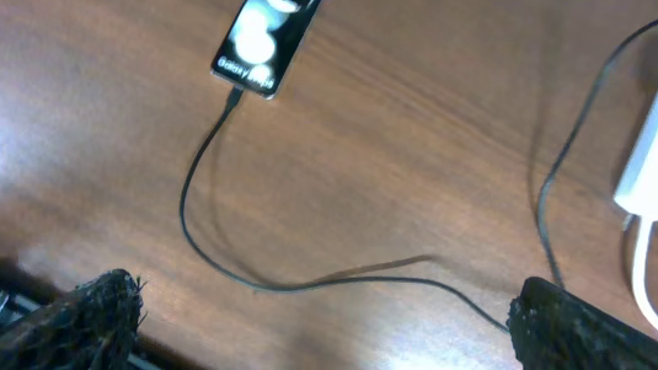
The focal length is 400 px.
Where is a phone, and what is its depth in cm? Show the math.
Pixel: (257, 49)
Edges: (245, 2), (304, 31)
Apparent size = sqrt((304 - 245)**2 + (31 - 2)**2) = 66 px
Actual size ~ 6.8 cm
Depth = focal length * actual size / apparent size = 400 * 6.8 / 66 = 41.2 cm
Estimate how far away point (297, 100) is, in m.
0.404
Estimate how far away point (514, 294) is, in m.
0.392
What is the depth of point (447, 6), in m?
0.426
